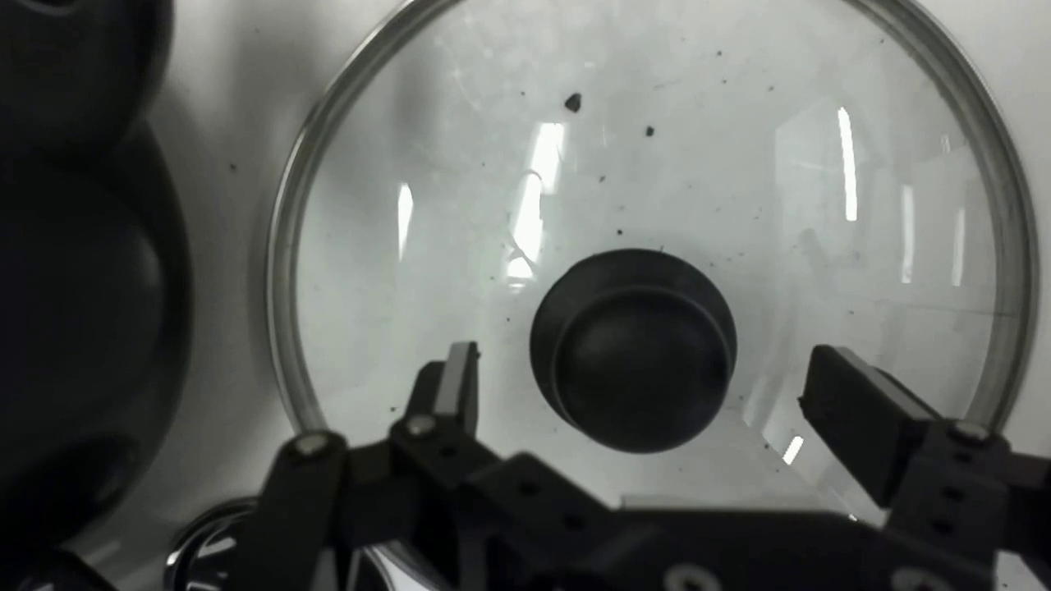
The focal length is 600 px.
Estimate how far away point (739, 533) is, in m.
0.091
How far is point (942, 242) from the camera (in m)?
0.197
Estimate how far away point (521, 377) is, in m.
0.222
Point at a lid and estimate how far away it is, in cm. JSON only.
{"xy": [757, 140], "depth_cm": 19.5}
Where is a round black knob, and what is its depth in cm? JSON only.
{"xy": [633, 339], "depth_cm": 17.6}
